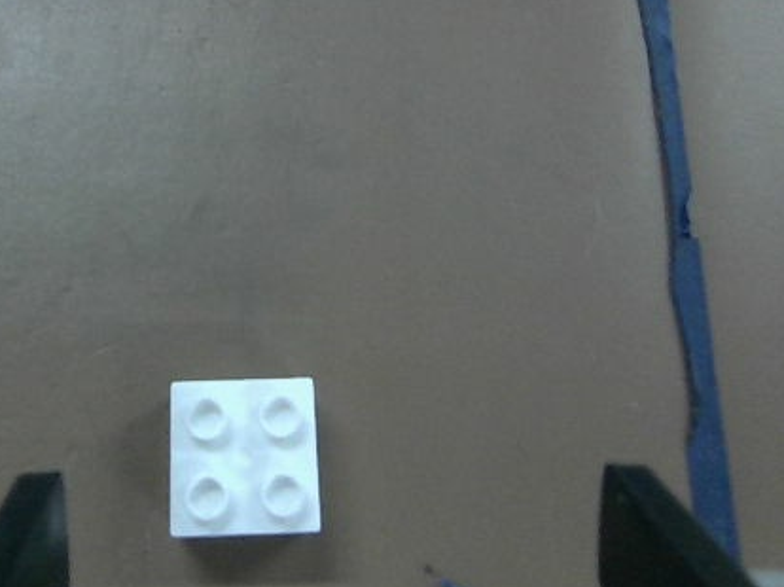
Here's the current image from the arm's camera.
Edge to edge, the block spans 1.2 inches.
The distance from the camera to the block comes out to 7.4 inches.
